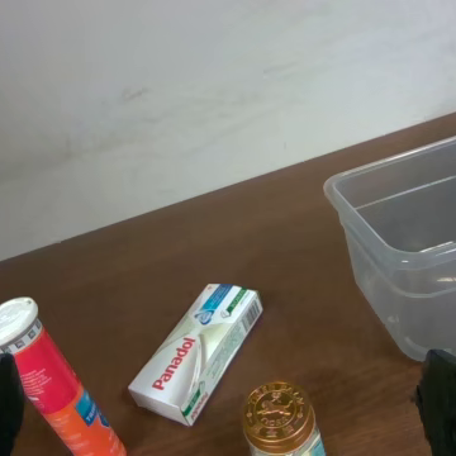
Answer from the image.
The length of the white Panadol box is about twelve centimetres.
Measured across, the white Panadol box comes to five centimetres.
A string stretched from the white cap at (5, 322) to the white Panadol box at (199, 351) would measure fourteen centimetres.
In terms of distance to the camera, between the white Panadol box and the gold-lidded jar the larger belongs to the white Panadol box.
